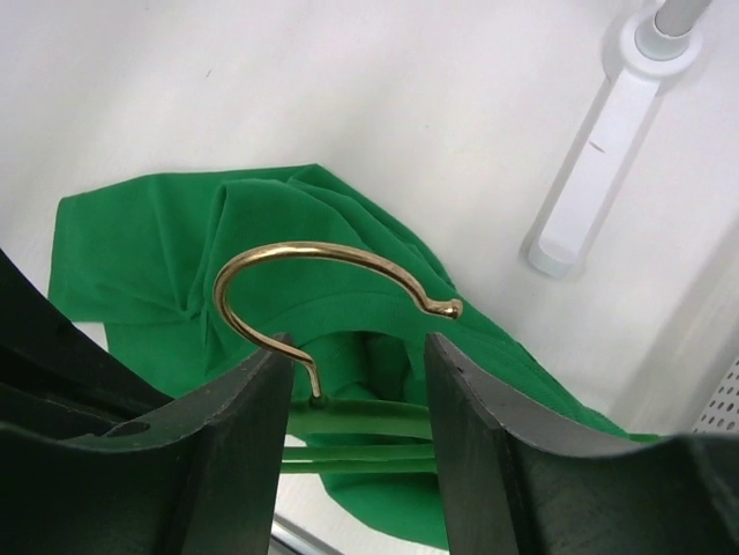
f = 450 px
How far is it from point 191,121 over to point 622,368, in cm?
38.5 centimetres.
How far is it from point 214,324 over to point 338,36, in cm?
25.2 centimetres.
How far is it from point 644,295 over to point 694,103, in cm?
15.0 centimetres.
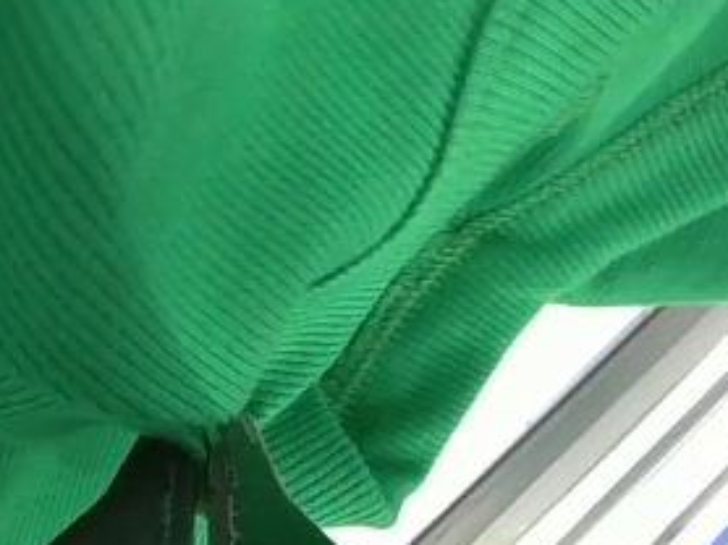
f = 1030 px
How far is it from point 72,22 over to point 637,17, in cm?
7.7 centimetres.
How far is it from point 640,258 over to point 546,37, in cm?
7.0 centimetres.
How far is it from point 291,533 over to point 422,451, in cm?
7.4 centimetres.
